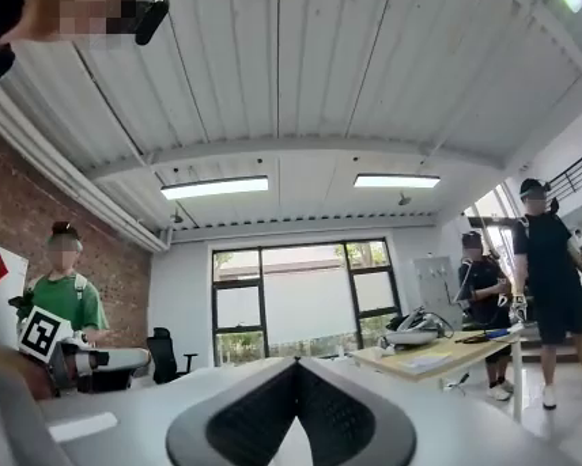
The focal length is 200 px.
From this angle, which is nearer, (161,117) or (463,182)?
(161,117)

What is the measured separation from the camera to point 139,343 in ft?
8.247

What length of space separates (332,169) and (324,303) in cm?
234.1

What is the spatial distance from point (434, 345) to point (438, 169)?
2534mm

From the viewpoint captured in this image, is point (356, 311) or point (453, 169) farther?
point (356, 311)

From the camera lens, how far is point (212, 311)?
3313 millimetres

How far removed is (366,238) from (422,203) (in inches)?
51.00

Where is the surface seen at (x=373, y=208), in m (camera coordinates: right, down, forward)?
(1.498, -0.467, 3.580)

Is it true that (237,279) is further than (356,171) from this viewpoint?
Yes

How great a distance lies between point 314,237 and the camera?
385.7 centimetres

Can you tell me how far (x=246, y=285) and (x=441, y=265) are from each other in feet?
11.669

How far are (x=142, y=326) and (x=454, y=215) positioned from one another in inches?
236.58

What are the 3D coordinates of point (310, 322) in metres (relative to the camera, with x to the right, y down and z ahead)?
(0.347, 1.596, 3.404)

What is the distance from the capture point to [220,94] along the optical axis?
154.9cm

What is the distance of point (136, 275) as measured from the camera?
2840mm

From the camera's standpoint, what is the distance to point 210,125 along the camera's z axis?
1.819 m

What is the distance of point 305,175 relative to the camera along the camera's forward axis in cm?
265.0

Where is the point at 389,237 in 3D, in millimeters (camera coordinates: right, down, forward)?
(1985, 56, 3864)

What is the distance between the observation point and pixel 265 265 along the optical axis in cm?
379.0

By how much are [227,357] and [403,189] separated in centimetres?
409.4

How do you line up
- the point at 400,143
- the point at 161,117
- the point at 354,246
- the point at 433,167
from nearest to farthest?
1. the point at 161,117
2. the point at 400,143
3. the point at 433,167
4. the point at 354,246

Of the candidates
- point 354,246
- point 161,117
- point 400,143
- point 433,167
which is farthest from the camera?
point 354,246

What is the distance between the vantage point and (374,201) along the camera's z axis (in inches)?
132.05
